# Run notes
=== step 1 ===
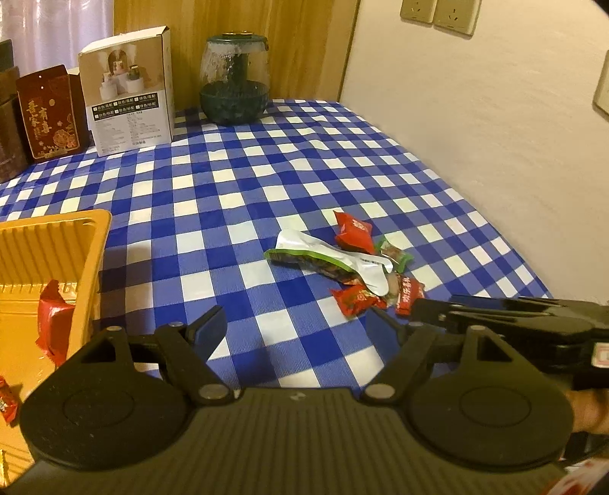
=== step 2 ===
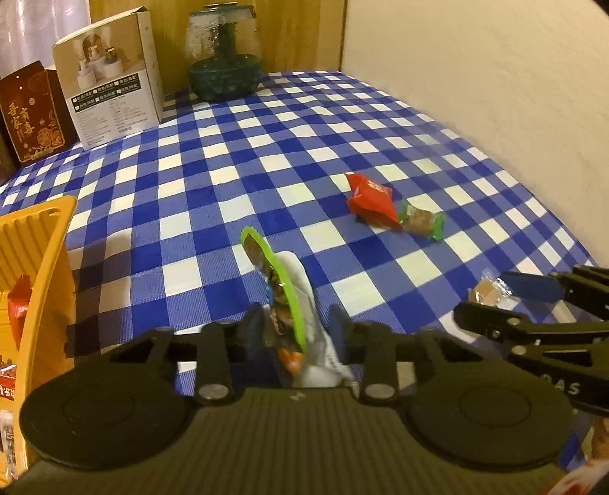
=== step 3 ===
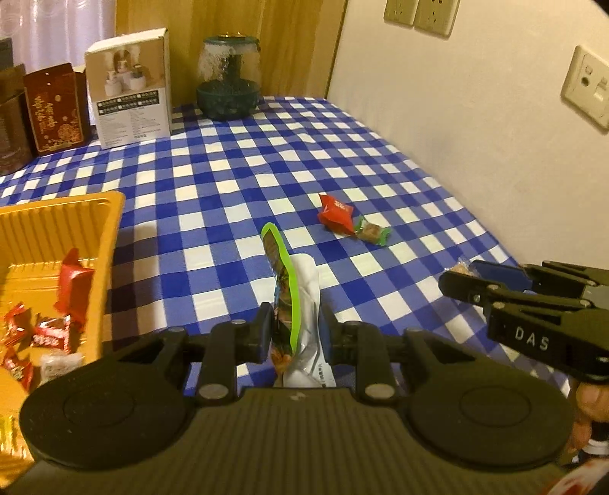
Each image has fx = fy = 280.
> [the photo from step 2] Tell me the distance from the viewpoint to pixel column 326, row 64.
It's roughly 0.55 m from the lens.
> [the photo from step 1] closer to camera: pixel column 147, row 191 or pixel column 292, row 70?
It's pixel column 147, row 191.
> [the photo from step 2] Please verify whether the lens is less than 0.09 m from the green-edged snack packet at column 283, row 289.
no
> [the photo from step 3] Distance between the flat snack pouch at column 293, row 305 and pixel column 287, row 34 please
Roughly 0.62 m.
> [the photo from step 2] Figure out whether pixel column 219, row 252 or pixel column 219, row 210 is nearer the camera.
Pixel column 219, row 252 sits closer.
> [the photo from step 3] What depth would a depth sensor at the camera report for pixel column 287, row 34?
The camera is 0.51 m from pixel column 287, row 34.
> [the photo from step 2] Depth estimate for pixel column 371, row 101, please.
That's 0.43 m.
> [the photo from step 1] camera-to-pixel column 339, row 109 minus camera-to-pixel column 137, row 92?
It's 0.27 m deeper.
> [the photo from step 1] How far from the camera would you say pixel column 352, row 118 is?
0.57 m, roughly.
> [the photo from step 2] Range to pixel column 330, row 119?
I'd estimate 0.37 m.
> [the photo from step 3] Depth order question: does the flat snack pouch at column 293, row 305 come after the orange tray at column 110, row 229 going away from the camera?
no
